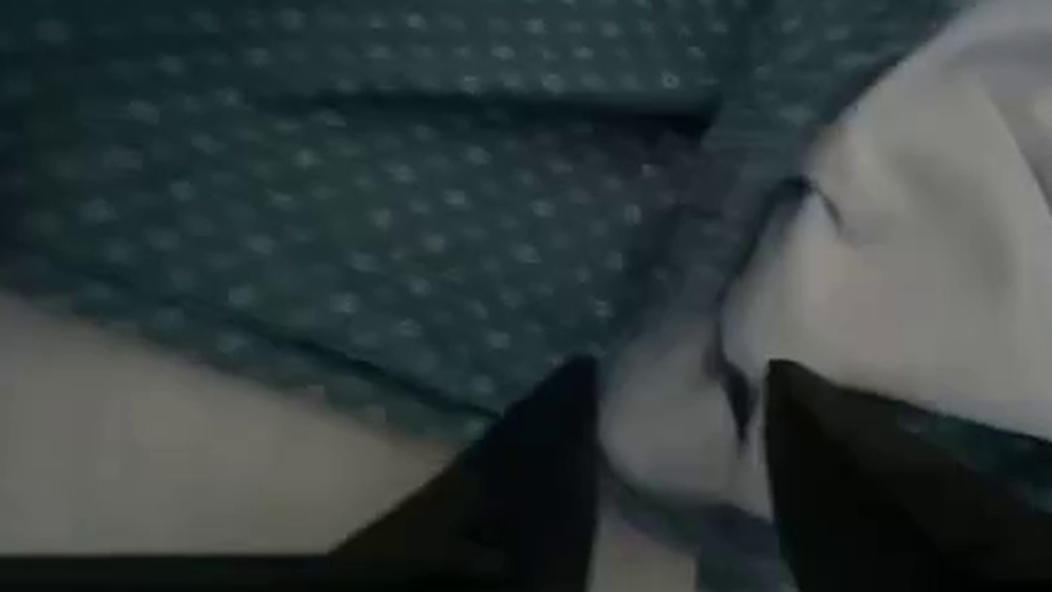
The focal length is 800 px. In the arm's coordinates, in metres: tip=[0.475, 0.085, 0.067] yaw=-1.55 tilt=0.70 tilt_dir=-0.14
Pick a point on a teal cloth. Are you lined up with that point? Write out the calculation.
Teal cloth: at (352, 89)
Spot straight below the gripper: (658, 432)
Offset right in the image ≈ -0.059 m
Offset up in the image ≈ 0.061 m
Image right, in the arm's axes = (cos(yaw), sin(yaw)) = (cos(-1.55), sin(-1.55)) = (0.021, -1.000)
Image up, in the arm's axes = (-sin(yaw), cos(yaw)) = (1.000, 0.021)
Move = offset right × image right + offset up × image up = -0.059 × (0.021, -1.000) + 0.061 × (1.000, 0.021) = (0.060, 0.060) m
Target = tip + move = (0.475, 0.085) + (0.060, 0.060) = (0.535, 0.145) m
Distance to move = √(0.060² + 0.060²) = 0.085 m
Lined up (within 0.02 m)? 0.085 ≥ 0.02, so no
